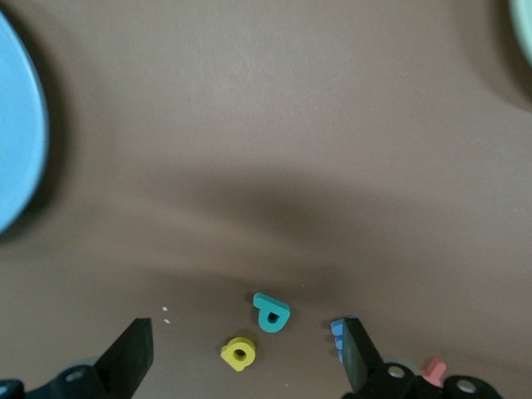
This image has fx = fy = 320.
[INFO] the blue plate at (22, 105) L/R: Left.
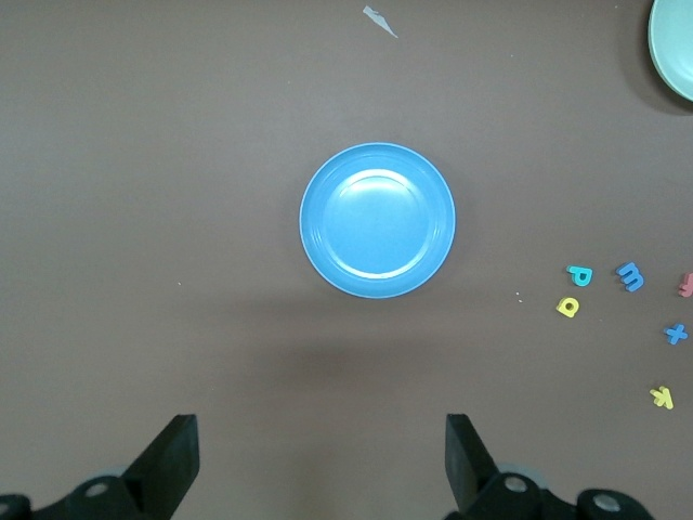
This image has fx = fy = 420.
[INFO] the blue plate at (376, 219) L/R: Right.
